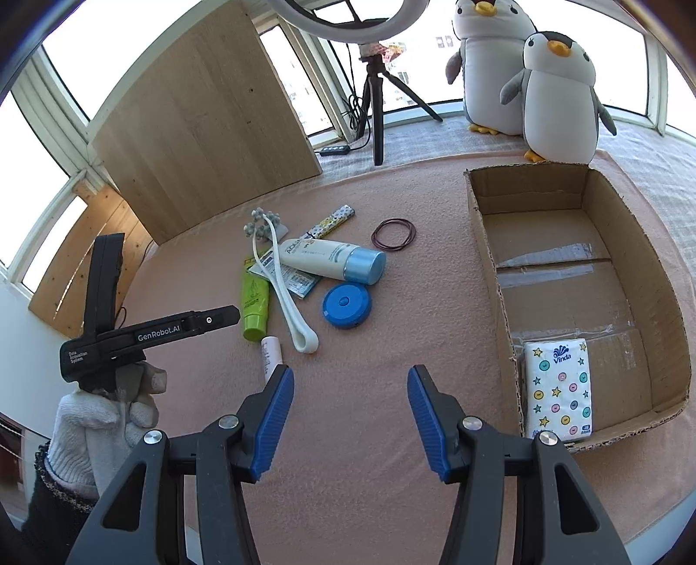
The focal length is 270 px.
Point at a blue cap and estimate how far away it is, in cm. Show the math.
Position in the image: (346, 308)
Edges: (322, 305), (370, 305)
Size in the image = 370 - 322 = 48 px
True size ≈ 5.0 cm
Distance = focal length · true size / size in the image = 270 · 5.0 / 48 = 28.1 cm
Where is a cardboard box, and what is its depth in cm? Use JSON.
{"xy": [571, 265], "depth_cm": 20.0}
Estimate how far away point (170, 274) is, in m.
0.501
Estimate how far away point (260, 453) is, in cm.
6.7
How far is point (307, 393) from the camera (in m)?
0.246
